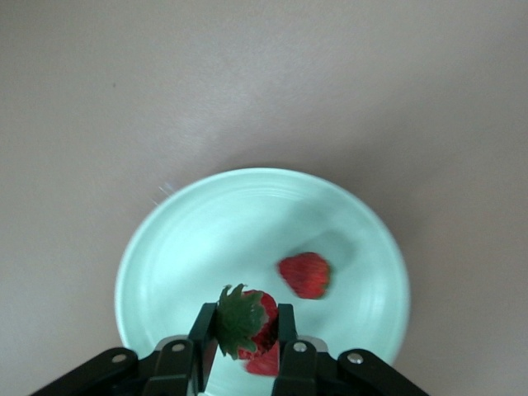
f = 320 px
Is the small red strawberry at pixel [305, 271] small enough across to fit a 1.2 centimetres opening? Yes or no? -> no
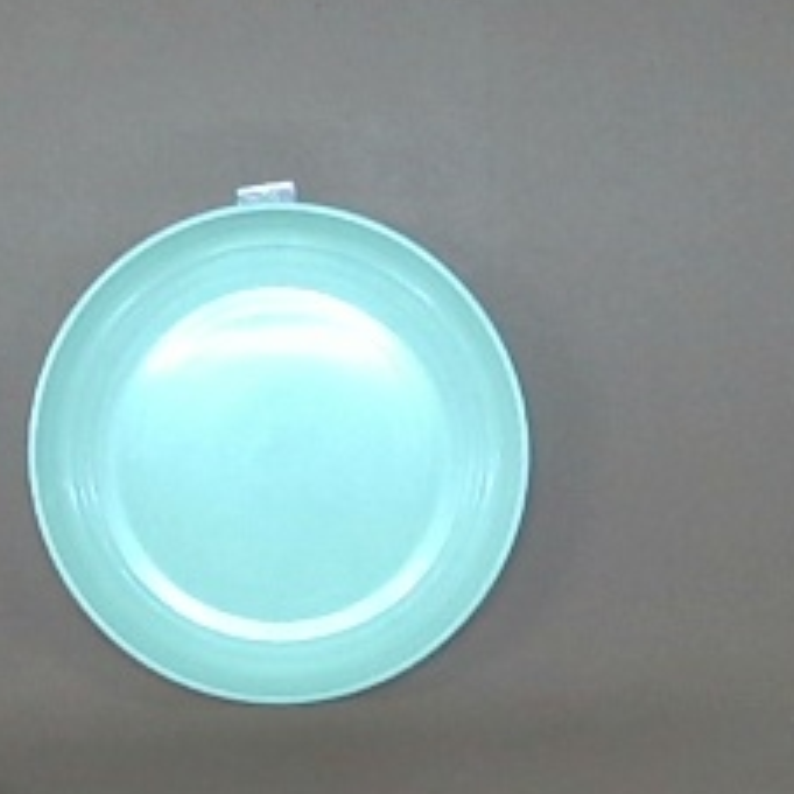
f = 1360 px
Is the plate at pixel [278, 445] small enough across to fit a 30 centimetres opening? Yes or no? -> yes
